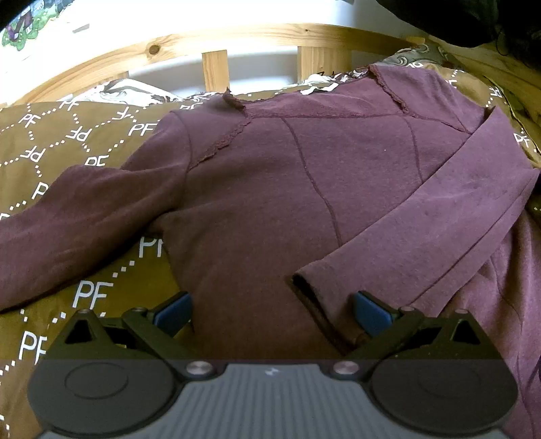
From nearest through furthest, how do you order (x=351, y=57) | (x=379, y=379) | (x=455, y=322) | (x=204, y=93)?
(x=379, y=379), (x=455, y=322), (x=204, y=93), (x=351, y=57)

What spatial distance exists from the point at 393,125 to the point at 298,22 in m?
0.311

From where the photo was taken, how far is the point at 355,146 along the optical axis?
24.0 cm

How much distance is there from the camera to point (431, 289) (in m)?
0.142

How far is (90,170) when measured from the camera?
7.35 inches

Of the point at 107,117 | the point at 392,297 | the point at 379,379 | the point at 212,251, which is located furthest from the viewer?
the point at 107,117

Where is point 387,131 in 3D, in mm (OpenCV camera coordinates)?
(130, -117, 248)

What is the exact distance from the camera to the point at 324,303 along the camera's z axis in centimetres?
14.4

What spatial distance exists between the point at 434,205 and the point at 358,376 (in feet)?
0.643

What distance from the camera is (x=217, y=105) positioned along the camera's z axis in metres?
0.269

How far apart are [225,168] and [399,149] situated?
187 mm

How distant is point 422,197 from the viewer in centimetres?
20.6

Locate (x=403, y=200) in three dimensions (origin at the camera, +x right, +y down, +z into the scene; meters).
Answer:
(0.120, -0.031, 0.209)

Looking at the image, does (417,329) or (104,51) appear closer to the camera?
(417,329)

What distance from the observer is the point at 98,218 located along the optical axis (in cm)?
16.9

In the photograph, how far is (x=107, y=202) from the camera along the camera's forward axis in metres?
0.177

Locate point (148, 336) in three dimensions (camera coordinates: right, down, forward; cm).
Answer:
(-4.3, 3.5, 7.3)

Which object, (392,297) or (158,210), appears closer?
(392,297)

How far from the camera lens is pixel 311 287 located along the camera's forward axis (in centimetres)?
15.1

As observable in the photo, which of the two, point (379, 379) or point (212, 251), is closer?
point (379, 379)

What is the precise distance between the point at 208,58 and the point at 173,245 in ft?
1.232

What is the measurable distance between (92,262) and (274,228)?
15.1cm

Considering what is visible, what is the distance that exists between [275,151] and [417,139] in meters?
0.172
